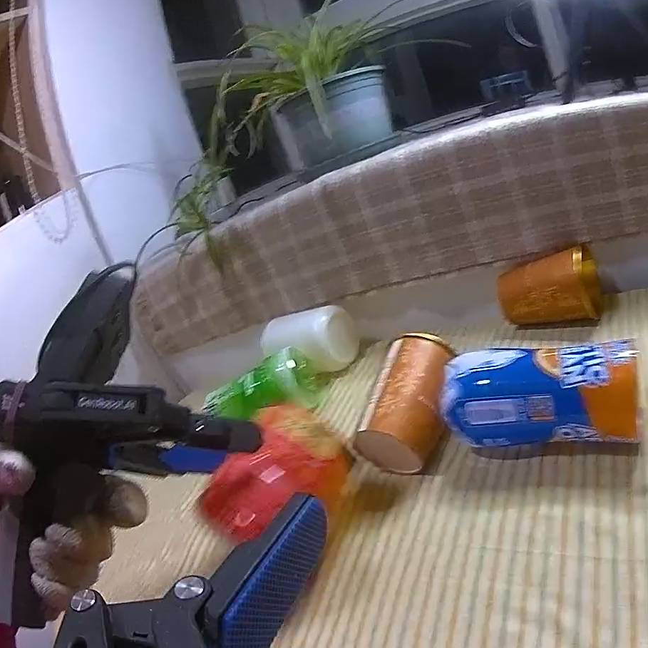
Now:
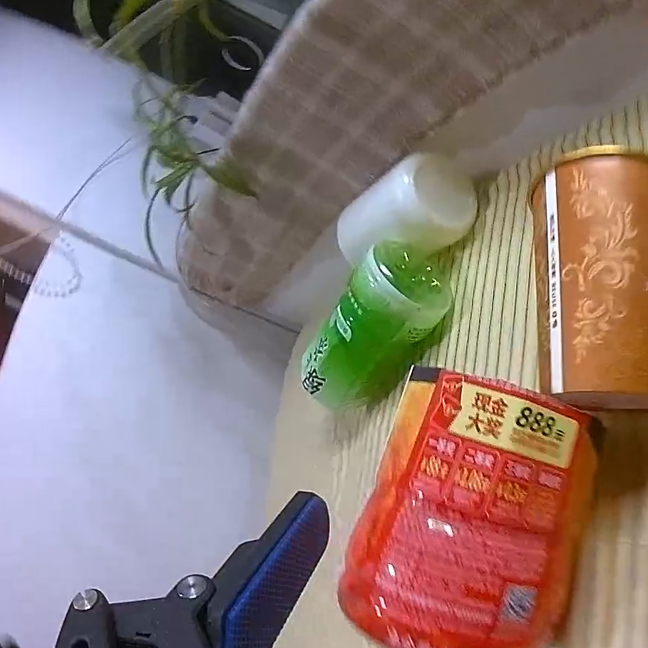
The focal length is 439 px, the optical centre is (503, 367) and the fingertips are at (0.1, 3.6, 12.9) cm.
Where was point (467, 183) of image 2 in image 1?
[357, 339]
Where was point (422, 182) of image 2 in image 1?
[332, 325]
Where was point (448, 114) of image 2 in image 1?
[365, 291]
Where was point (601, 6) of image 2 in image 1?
[474, 260]
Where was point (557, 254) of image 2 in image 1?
[384, 375]
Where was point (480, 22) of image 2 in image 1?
[407, 244]
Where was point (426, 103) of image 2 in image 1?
[356, 278]
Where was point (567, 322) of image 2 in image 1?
[377, 402]
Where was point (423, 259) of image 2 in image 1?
[312, 372]
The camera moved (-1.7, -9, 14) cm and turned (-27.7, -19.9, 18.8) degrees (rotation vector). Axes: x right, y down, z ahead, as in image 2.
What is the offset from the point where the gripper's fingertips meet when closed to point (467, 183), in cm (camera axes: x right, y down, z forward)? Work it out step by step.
Match in image 1: (357, 339)
Lens distortion: too large to triangulate
Depth ≈ 30.1 cm
Right of the camera ≈ -2.6 cm
Down from the camera ≈ -13.5 cm
Offset = (right, down, depth) - fingertips = (-2.6, -13.5, 30.1) - (0.1, 3.6, 12.9) = (-2.7, -17.1, 17.2) cm
Would the fingertips close on that exact spot? no
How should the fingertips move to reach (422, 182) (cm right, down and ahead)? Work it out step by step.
Match in image 1: (332, 325)
Lens distortion: too large to triangulate
Depth ≈ 26.9 cm
Right of the camera ≈ -5.4 cm
Down from the camera ≈ -12.2 cm
Offset = (right, down, depth) - fingertips = (-5.4, -12.2, 26.9) - (0.1, 3.6, 12.9) = (-5.5, -15.8, 14.0) cm
Would the fingertips close on that exact spot? no
